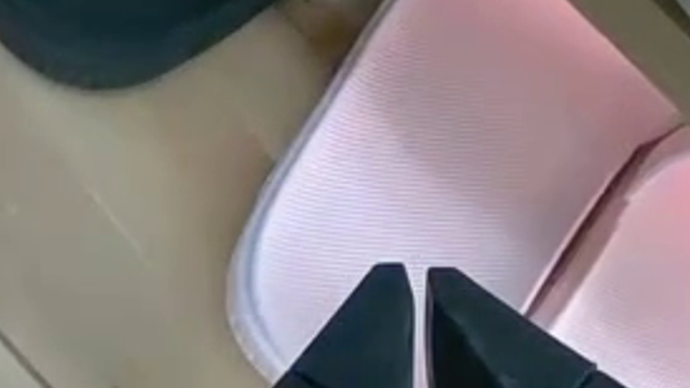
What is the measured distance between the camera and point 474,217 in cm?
23.9

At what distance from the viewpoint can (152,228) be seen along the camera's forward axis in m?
0.231

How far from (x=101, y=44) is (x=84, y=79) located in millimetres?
15

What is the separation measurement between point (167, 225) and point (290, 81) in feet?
0.195

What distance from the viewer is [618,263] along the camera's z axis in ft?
0.868

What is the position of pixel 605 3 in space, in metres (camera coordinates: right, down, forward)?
(0.039, -0.028, 0.120)

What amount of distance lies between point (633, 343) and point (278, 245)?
0.403 ft

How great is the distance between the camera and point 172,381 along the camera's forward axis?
0.222 metres

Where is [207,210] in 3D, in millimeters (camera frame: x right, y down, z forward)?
(-39, 5, 237)

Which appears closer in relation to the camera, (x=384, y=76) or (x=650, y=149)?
(x=384, y=76)

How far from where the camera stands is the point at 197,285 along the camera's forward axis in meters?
0.231

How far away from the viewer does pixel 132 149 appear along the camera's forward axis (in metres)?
0.235

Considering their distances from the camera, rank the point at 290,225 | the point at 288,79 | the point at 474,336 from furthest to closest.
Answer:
the point at 288,79 → the point at 290,225 → the point at 474,336

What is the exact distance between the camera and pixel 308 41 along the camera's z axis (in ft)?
0.854

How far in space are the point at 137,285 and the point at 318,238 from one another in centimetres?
5.3

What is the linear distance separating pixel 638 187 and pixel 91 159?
0.174 m

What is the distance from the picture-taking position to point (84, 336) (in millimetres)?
218

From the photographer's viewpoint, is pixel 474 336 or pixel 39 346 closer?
pixel 474 336

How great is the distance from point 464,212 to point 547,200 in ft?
0.107

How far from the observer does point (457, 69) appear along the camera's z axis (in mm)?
249

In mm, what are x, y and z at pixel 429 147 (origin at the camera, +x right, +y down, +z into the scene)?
(25, -14, 238)

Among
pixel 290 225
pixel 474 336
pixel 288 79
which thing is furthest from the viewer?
pixel 288 79
